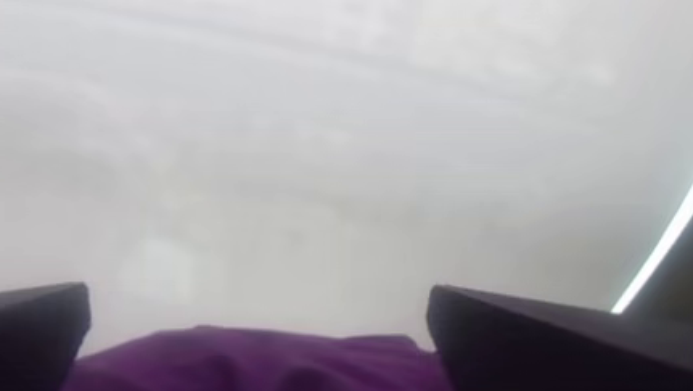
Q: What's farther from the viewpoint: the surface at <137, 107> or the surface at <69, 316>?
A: Looks like the surface at <137, 107>.
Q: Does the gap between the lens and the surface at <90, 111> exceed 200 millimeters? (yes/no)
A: Yes
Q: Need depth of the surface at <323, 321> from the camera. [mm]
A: Roughly 649 millimeters.
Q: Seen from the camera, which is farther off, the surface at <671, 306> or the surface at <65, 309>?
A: The surface at <671, 306> is the more distant one.
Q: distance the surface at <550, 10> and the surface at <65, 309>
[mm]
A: Close to 489 millimeters.
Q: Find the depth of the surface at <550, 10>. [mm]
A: I'd say 469 millimeters.
